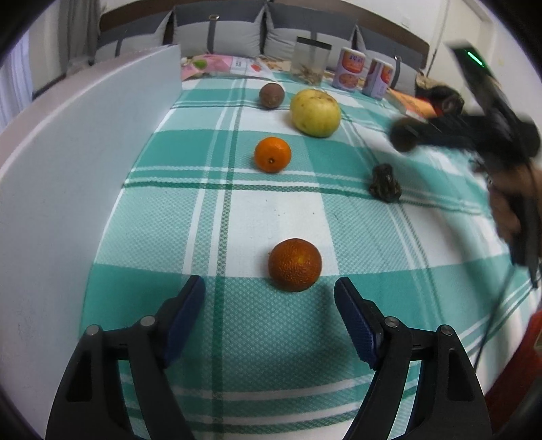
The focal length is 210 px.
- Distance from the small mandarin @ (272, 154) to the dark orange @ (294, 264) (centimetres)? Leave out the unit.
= 10.1
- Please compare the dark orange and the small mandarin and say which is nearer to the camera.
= dark orange
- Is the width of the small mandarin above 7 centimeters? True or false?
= false
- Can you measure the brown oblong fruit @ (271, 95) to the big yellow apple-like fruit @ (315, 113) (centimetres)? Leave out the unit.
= 8.9
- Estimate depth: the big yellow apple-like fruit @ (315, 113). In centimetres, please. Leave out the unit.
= 21.2
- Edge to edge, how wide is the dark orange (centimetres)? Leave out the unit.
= 3.1
